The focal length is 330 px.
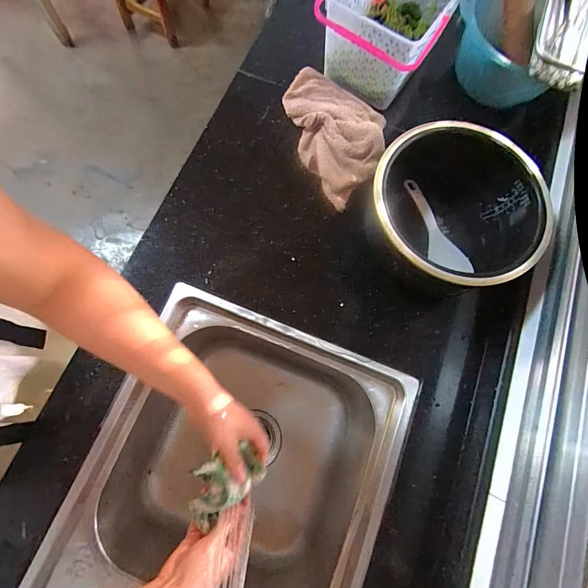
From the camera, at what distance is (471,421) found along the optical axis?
0.47m

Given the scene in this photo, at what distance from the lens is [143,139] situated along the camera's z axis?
4.929 feet

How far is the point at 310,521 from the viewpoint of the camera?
57.9 cm

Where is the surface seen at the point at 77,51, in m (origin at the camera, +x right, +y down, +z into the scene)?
(-1.004, -1.120, 1.508)

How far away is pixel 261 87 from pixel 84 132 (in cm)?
120.8

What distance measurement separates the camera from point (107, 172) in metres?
1.41

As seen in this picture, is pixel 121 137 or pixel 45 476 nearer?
pixel 45 476

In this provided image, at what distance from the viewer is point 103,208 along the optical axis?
4.523 feet

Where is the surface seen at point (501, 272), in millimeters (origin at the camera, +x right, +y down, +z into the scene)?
(259, -27, 407)

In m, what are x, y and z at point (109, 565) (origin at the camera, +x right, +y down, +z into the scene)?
(-0.239, 0.353, 0.423)

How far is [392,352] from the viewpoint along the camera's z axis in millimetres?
495

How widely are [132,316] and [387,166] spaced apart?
0.37 meters

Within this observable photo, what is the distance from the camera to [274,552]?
55.1cm

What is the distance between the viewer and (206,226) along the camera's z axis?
53.3 cm

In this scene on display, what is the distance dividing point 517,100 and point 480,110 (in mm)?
61

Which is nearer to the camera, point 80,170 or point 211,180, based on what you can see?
point 211,180

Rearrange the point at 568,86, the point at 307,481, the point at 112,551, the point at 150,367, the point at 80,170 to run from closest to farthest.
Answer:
the point at 150,367, the point at 112,551, the point at 568,86, the point at 307,481, the point at 80,170

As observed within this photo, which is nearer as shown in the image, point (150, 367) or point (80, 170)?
point (150, 367)

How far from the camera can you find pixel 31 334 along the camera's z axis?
495mm

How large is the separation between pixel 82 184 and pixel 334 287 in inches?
53.44

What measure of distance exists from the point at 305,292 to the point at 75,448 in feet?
1.27

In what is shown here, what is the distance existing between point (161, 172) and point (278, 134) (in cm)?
109.3

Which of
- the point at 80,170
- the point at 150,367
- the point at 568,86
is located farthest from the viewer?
the point at 80,170
